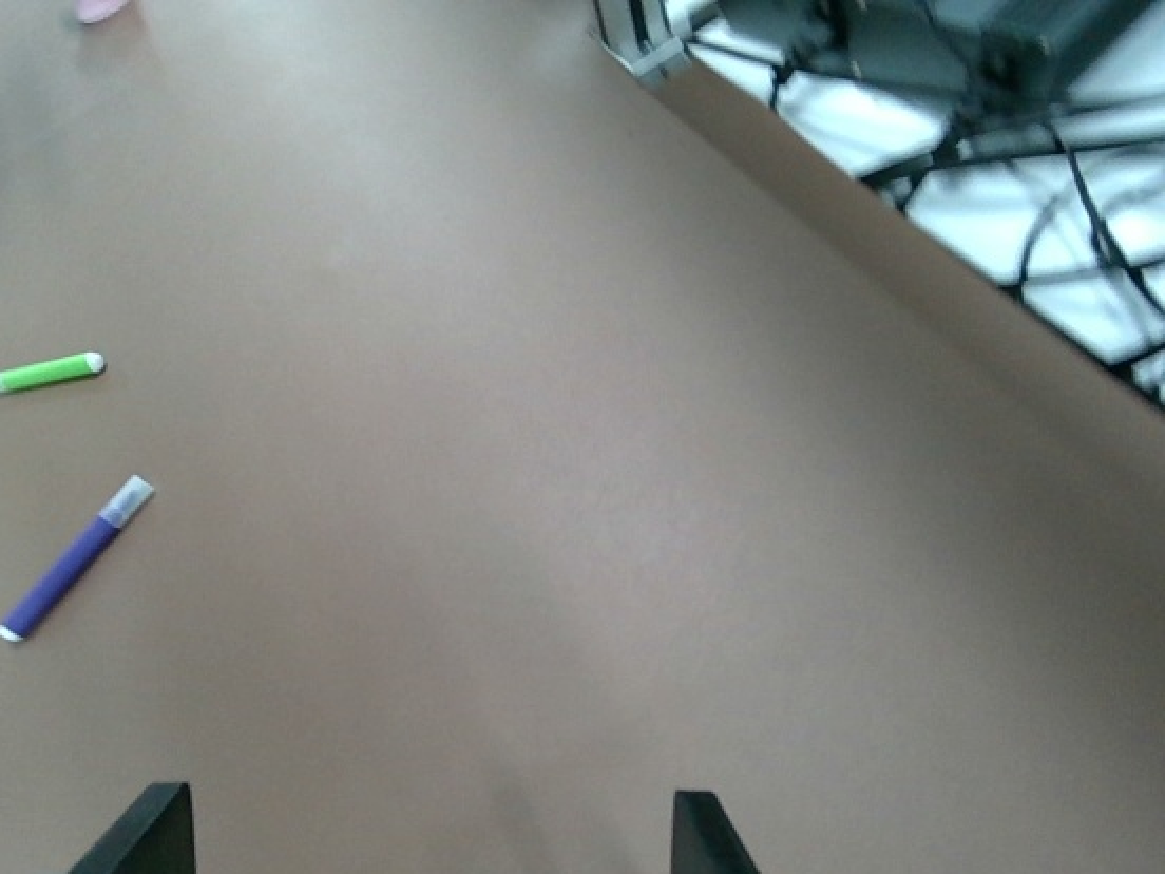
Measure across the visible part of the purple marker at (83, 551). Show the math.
Real size ≈ 13.0 cm
Opposite edges: (6, 638), (146, 483)
Apparent size = √((146 − 6)² + (638 − 483)²) = 209 px
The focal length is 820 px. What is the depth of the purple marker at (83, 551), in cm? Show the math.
Depth = focal length × real size ÷ apparent size = 820 × 13.0 ÷ 209 = 51.0 cm
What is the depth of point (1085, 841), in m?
0.294
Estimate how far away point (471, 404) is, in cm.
49.0
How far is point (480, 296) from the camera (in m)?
0.529
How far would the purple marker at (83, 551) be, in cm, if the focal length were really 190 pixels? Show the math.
Depth = focal length × real size ÷ apparent size = 190 × 13.0 ÷ 209 = 11.8 cm
